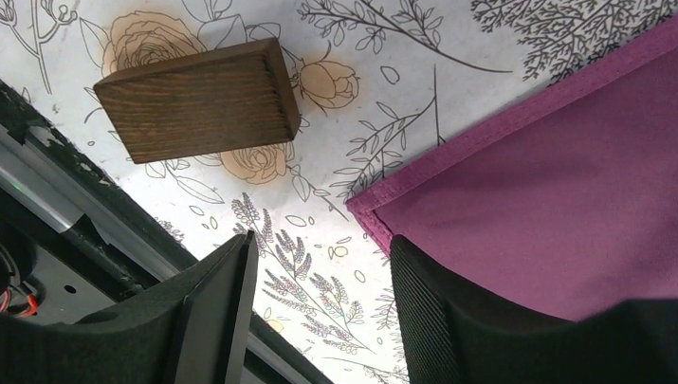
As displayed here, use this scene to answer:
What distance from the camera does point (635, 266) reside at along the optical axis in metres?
0.155

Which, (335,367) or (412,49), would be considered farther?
(335,367)

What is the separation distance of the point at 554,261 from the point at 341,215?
83 millimetres

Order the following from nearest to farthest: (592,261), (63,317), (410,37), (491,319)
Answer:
(491,319)
(410,37)
(592,261)
(63,317)

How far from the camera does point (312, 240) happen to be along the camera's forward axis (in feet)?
0.561

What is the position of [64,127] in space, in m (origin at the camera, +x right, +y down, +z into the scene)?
(-0.106, -0.025, 0.151)

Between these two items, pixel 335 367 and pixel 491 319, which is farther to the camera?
pixel 335 367

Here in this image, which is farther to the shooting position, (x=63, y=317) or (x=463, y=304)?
(x=63, y=317)

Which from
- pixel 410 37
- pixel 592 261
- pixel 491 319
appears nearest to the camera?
pixel 491 319

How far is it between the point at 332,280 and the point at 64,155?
134mm

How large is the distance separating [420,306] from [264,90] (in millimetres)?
74

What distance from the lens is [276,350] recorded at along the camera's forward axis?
0.227 metres

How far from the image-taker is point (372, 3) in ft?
0.376

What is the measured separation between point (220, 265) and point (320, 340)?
12.3cm

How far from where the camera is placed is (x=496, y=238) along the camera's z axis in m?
0.156

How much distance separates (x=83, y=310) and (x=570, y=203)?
23.6 cm

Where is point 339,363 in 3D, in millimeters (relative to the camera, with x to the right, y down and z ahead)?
(0, 94, 223)

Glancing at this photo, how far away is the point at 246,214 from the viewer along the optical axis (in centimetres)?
16.7

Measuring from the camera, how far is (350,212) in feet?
0.526

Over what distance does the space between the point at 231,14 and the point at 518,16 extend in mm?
82

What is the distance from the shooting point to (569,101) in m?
0.123

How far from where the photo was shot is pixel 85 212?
0.625 ft

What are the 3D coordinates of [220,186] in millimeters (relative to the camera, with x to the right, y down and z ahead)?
(-47, -2, 160)
